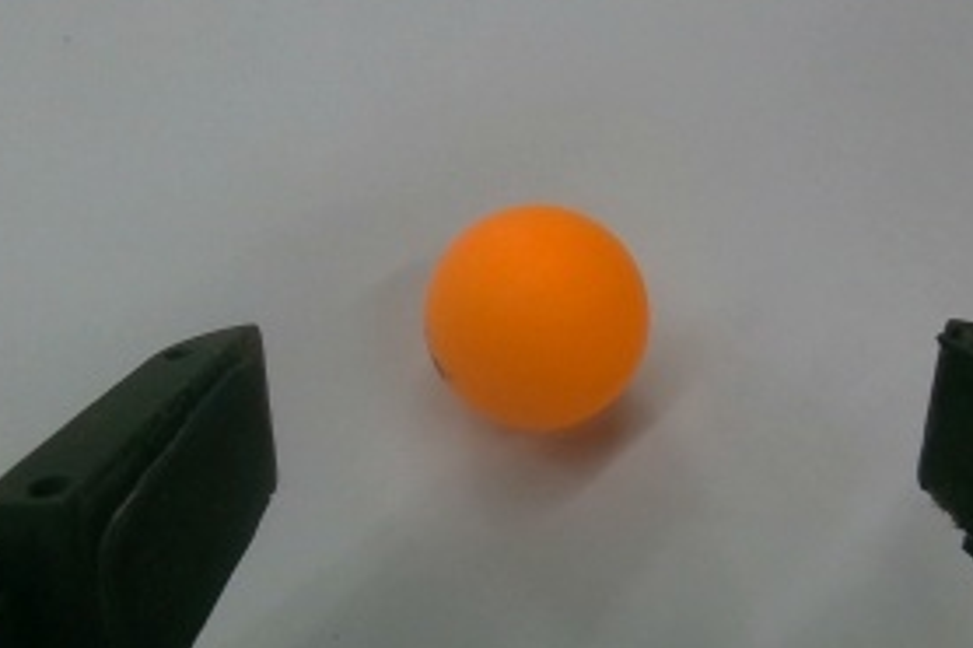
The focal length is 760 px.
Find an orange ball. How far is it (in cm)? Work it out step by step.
Pixel: (537, 316)
Endpoints: (537, 204), (537, 432)
Span in pixels = 432 - 204 = 228 px
Physical span ≈ 3.9 cm
Distance = focal length · physical span / span in pixels = 760 · 3.9 / 228 = 13.0 cm
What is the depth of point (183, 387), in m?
0.073
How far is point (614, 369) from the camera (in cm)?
12.9
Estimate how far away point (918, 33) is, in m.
0.234
